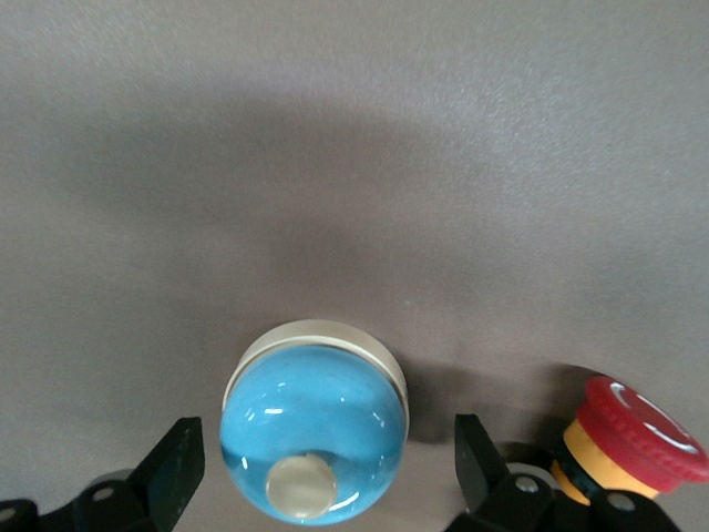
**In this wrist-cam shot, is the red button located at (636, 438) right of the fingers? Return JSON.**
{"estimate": true}

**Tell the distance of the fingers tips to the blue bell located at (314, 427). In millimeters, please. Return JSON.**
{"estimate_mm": 48}

